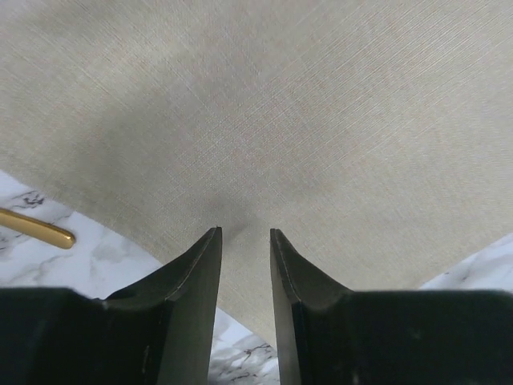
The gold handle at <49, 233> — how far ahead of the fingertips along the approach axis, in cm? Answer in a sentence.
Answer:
Measured along the approach axis, the fingertips are short of the gold handle at <49, 233> by 0.9 cm.
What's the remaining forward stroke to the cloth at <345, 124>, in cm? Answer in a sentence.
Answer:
In the gripper's forward direction, the gap from the tips to the cloth at <345, 124> measures 4.1 cm.
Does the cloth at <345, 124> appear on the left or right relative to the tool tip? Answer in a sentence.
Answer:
The cloth at <345, 124> lies to the gripper's right.
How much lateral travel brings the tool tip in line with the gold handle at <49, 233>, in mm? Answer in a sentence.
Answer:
The sideways correction needed to align the end effector with the gold handle at <49, 233> is 104 mm to the left.
